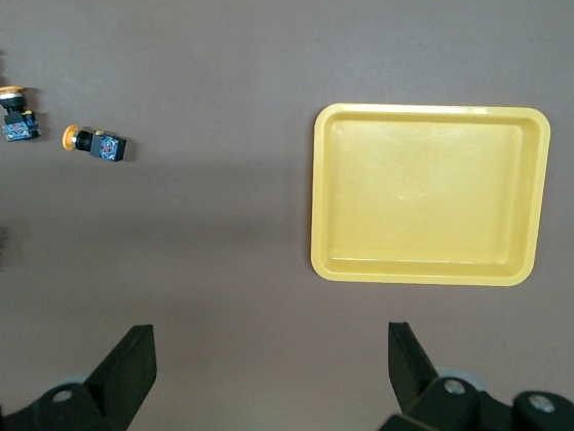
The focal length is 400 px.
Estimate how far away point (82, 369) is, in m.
0.678
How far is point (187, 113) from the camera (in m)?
0.596
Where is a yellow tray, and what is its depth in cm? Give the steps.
Position in the image: (426, 196)
Endpoints: (313, 190), (541, 197)
Span in pixels = sqrt((541 - 313)^2 + (197 - 190)^2) = 228 px
Physical span: about 33.7 cm
Depth = focal length * physical span / span in pixels = 400 * 33.7 / 228 = 59.1 cm
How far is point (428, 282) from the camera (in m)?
0.607
